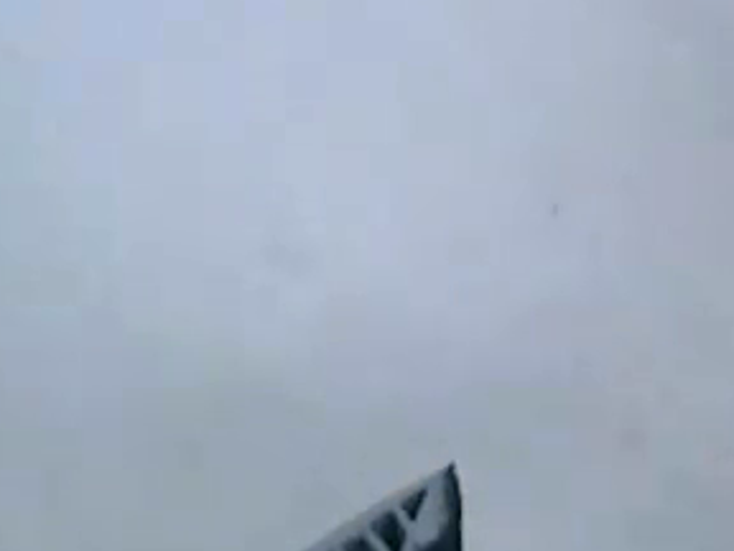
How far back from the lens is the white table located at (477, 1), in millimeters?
I'd estimate 163 millimeters.
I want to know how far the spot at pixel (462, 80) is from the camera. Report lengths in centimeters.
Maybe 16.2 centimeters.
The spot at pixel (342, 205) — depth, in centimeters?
I'd estimate 16.2 centimeters.
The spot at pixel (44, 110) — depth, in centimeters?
I'd say 16.9 centimeters.
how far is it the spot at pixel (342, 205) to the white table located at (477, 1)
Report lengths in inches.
The distance is about 1.4 inches.
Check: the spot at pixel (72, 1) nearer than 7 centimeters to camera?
no
